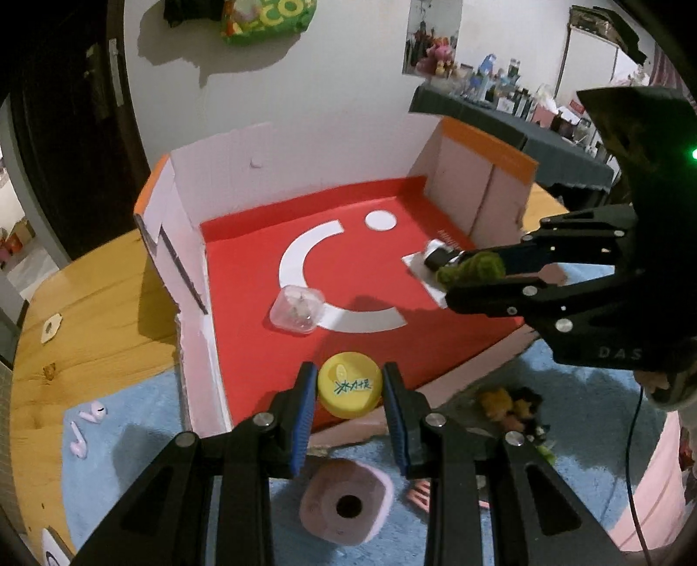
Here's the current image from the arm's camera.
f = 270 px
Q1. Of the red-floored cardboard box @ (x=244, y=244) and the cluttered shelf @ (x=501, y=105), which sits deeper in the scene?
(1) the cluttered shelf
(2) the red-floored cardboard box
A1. 1

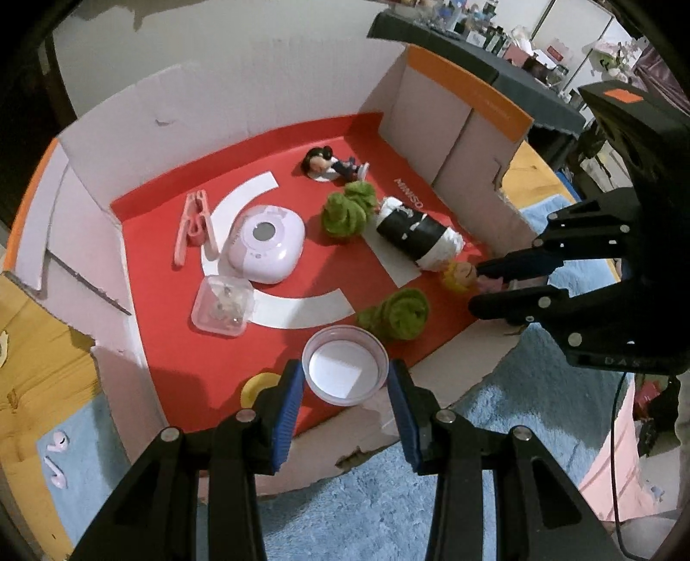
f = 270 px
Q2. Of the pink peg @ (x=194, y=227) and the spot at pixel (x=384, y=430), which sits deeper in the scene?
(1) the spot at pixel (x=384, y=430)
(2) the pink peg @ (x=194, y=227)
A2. 2

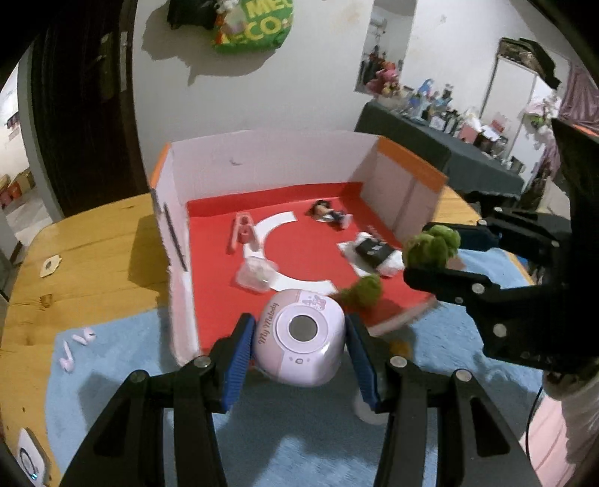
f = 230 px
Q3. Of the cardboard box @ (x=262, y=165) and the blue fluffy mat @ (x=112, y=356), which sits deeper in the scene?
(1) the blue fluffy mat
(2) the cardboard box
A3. 2

